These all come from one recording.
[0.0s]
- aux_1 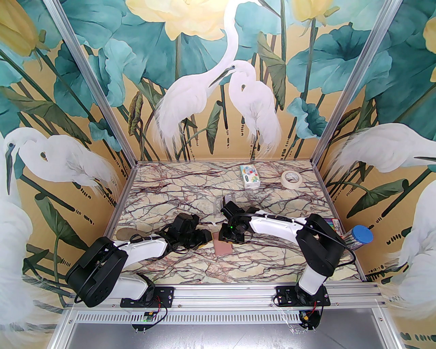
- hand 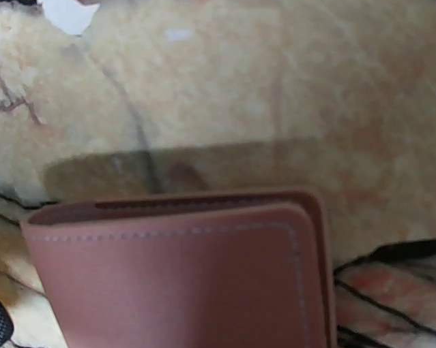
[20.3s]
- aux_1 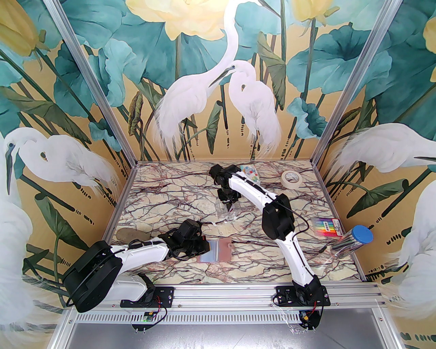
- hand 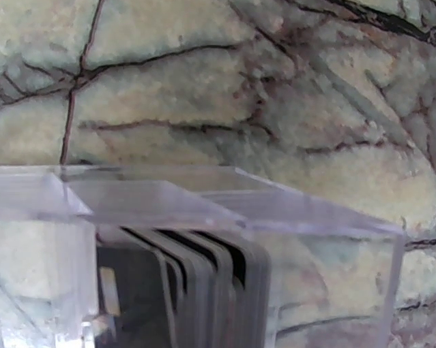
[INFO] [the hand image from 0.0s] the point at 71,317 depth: 10.6 centimetres
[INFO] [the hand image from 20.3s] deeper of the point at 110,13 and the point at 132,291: the point at 110,13
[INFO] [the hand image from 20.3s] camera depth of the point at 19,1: 12.8 centimetres
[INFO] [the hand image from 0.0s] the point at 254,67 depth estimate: 9.2 centimetres
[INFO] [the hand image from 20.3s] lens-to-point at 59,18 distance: 13.2 centimetres
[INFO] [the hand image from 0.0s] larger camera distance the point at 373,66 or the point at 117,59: the point at 117,59
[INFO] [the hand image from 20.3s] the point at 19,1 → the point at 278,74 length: 8.7 centimetres
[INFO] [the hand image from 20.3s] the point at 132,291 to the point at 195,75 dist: 8.1 centimetres
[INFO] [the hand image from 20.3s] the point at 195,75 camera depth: 14.2 centimetres
